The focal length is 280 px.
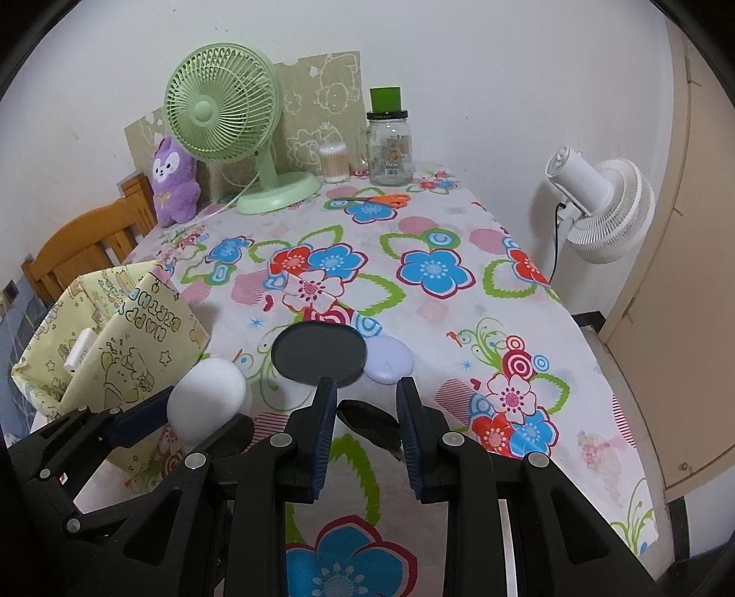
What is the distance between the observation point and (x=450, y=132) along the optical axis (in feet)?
1.71

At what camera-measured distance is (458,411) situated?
17.8cm

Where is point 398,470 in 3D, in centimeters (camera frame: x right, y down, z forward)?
(2.1, 9.6, 15.5)

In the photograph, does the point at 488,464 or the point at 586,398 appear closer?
the point at 488,464

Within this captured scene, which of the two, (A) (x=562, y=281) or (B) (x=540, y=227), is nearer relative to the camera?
(B) (x=540, y=227)

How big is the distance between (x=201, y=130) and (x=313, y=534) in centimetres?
50.0

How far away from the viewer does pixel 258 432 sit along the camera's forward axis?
0.18 metres

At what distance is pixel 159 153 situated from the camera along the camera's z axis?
43.4 cm

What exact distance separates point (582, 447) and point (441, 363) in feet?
0.43

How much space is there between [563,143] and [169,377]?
35.58 inches

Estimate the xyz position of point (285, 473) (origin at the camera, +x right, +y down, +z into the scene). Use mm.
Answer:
(-22, 45, 68)

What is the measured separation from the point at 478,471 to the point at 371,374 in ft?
0.47

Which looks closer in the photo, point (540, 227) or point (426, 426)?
point (426, 426)

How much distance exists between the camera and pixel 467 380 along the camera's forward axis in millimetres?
196

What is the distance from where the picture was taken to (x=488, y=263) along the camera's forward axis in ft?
0.95

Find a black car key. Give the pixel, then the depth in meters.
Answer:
(370,425), 0.113 meters

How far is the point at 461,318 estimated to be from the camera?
0.781ft

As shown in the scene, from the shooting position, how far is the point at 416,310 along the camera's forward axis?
0.821 feet
